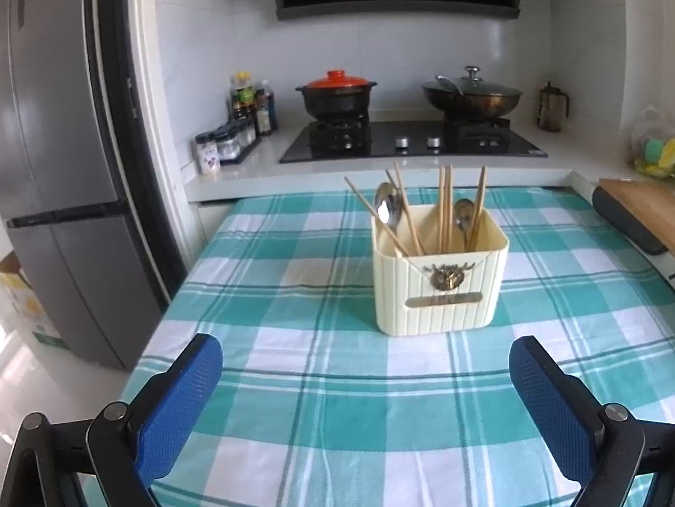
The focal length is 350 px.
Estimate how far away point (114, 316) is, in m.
1.00
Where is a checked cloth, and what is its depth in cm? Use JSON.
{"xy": [343, 450], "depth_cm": 30.1}
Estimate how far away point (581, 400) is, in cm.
7.0
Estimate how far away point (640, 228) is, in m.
0.52
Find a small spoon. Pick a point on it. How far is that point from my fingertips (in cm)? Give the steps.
Where the fingertips would meet: pixel (362, 329), depth ~ 13.1 cm
Small spoon: pixel (464, 209), depth ~ 46.9 cm
Forward = object depth - fingertip depth = 46.9 - 13.1 = 33.8 cm
Right of the fingertips ~ 14.2 cm
Down from the fingertips ~ -7.8 cm
Total distance = sqrt(forward**2 + right**2 + down**2) = sqrt(33.8**2 + 14.2**2 + (-7.8)**2) = 37.5 cm
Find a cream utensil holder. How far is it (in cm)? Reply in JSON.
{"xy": [451, 292], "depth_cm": 39.8}
